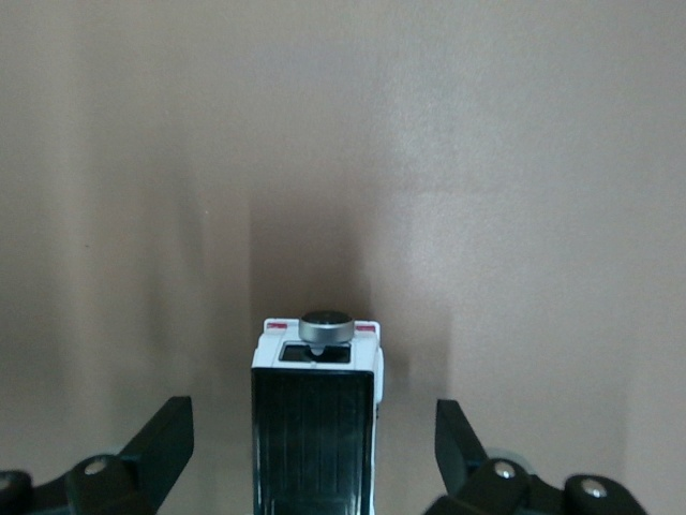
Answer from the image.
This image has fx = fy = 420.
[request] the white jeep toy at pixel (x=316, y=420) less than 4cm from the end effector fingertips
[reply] Yes.
